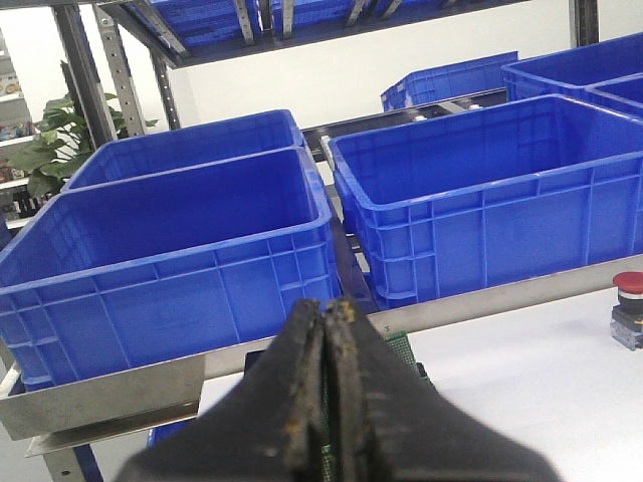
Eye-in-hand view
From this vantage point, how far off is pixel (272, 312)? Tell me briefly.

Roughly 627 mm.

From this vantage point, how far off is pixel (234, 250)? Tell me briefly.

Roughly 579 mm.

From this vantage point, how far off is pixel (562, 179)? Tell me briefly.

Roughly 601 mm.

From this vantage point, how far off is pixel (424, 343)? Tell me briefly.

Roughly 617 mm.

From this vantage point, how far off is pixel (494, 299)? Tell me briefly.

Roughly 650 mm.

From this vantage point, how far off is pixel (285, 141)? Tell me briefly.

Roughly 1166 mm.

